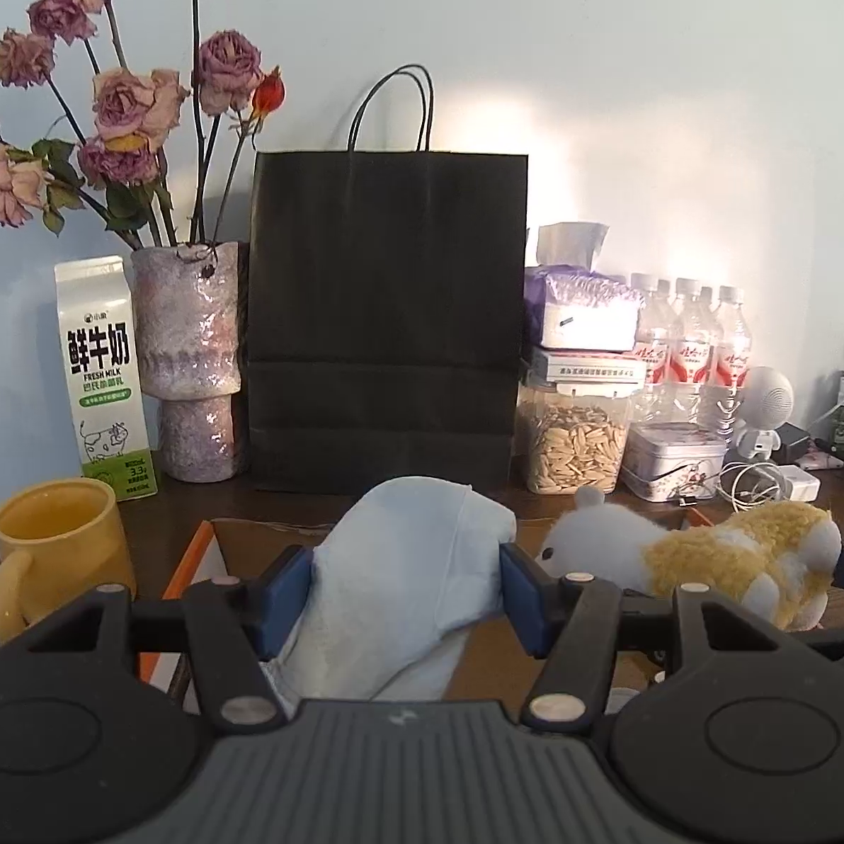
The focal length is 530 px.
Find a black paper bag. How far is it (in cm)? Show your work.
Location: (387, 322)
Endpoints: (247, 317), (522, 327)
Span in pixels = √((522 - 247)² + (327 - 317)²) = 275 px
Actual span ≈ 25.0 cm
Distance from the camera = focal length × actual span / span in pixels = 530 × 25.0 / 275 = 48.2 cm
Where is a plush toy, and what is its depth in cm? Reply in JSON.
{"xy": [706, 556], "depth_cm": 14.9}
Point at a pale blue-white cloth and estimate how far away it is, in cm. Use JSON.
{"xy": [408, 591], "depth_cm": 13.1}
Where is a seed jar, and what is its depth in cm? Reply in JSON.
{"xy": [575, 435], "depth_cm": 49.2}
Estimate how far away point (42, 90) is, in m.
0.463
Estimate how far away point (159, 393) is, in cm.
46.9
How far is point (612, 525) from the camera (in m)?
0.198
